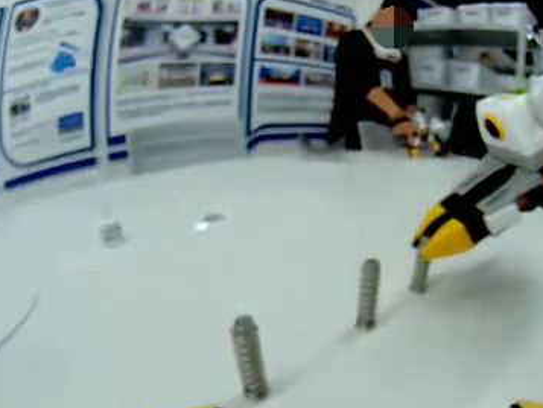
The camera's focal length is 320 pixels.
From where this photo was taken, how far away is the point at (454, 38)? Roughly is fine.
2.3 metres
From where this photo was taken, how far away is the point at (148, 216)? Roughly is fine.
0.5 metres
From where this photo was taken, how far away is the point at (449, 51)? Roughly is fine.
3.1 metres
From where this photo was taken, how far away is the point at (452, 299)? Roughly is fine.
0.3 metres
